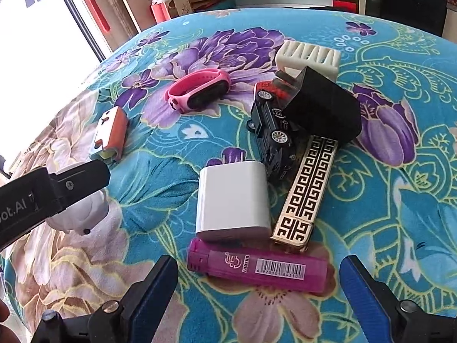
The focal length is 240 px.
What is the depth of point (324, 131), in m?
0.152
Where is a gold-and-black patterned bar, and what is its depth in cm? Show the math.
Location: (304, 192)
Edges: (291, 185), (322, 198)
Apparent size = √((322 − 291)² + (198 − 185)²) = 34 px
Physical size ≈ 2.0 cm
Depth = focal length × physical size / apparent size = 240 × 2.0 / 34 = 14.1 cm
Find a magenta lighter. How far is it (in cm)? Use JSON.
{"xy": [258, 269], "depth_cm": 12.4}
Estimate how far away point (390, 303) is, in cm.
7.3
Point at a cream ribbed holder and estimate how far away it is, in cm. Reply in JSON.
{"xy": [308, 55], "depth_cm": 16.1}
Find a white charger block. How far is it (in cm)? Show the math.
Location: (233, 200)
Edges: (231, 163), (233, 240)
Apparent size = √((233 − 231)² + (240 − 163)²) = 77 px
Physical size ≈ 4.5 cm
Depth = focal length × physical size / apparent size = 240 × 4.5 / 77 = 14.0 cm
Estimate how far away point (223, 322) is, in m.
0.119
